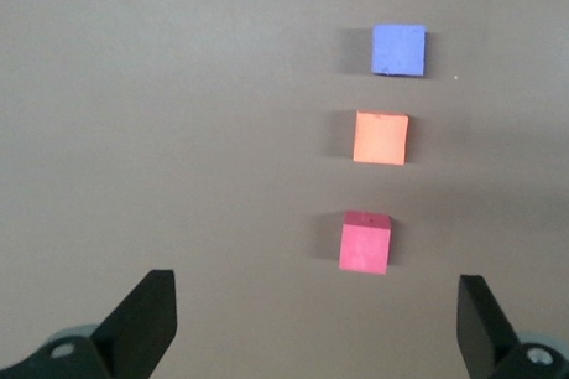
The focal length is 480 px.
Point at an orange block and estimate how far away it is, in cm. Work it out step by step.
Location: (381, 133)
Edges: (378, 162), (383, 113)
Apparent span = √((383 - 378)² + (162 - 113)²) = 49 px
True span ≈ 6.0 cm
Depth = focal length · true span / apparent span = 480 · 6.0 / 49 = 58.8 cm
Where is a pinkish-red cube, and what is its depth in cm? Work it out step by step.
Location: (366, 229)
Edges: (362, 272), (368, 212)
Apparent span = √((368 - 362)² + (272 - 212)²) = 60 px
True span ≈ 8.0 cm
Depth = focal length · true span / apparent span = 480 · 8.0 / 60 = 64.0 cm
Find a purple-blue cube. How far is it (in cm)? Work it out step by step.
Location: (397, 50)
Edges: (372, 50), (423, 50)
Apparent span = 423 - 372 = 51 px
True span ≈ 6.1 cm
Depth = focal length · true span / apparent span = 480 · 6.1 / 51 = 57.4 cm
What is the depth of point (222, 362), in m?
0.687
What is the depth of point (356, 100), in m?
0.643
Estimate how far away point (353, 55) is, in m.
0.636
